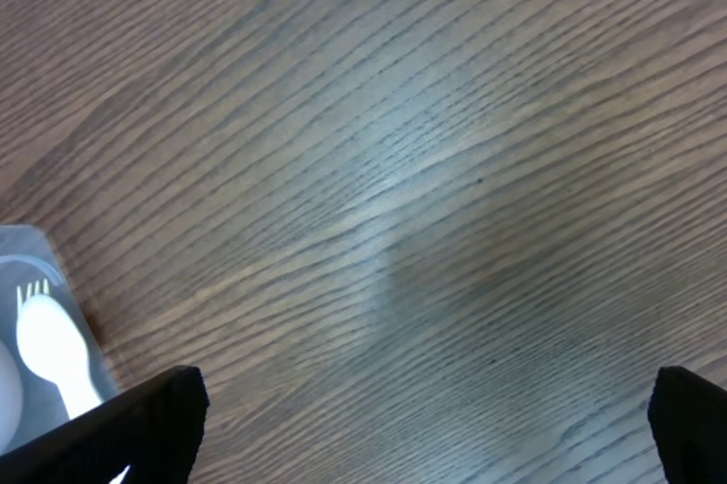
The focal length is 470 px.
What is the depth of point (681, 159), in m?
0.242
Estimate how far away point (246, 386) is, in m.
0.267
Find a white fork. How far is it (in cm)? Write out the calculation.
Location: (52, 346)
Edge pixels: (25, 364), (81, 334)
Apparent span = √((81 - 25)² + (364 - 334)²) = 64 px
True span ≈ 3.5 cm
Depth = focal length × true span / apparent span = 470 × 3.5 / 64 = 25.7 cm
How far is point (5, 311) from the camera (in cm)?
26.9
